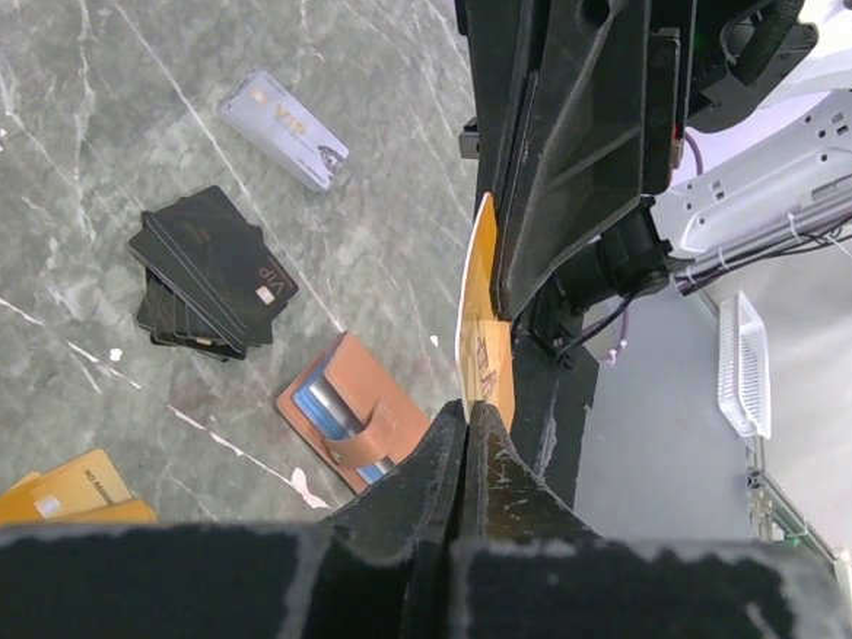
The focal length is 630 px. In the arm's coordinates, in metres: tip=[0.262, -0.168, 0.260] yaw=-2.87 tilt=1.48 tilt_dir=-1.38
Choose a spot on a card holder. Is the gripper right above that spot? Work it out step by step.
Card holder: at (394, 423)
Going straight down, the gripper lands at: (111, 568)
Error right in the image: about 0.132 m
Error up in the image: about 0.111 m
Image right, in the arm's axes = (cos(yaw), sin(yaw)) = (cos(-2.87), sin(-2.87)) = (-0.963, -0.268)
Image up, in the arm's axes = (-sin(yaw), cos(yaw)) = (0.268, -0.963)
Move = error right * image right + error up * image up = 0.132 * (-0.963, -0.268) + 0.111 * (0.268, -0.963) = (-0.097, -0.142) m
New position = tip + move = (0.262, -0.168) + (-0.097, -0.142) = (0.165, -0.310) m
Distance to move = sqrt((-0.097)^2 + (-0.142)^2) = 0.172 m
Lined up (within 0.02 m)? 0.172 >= 0.02, so no
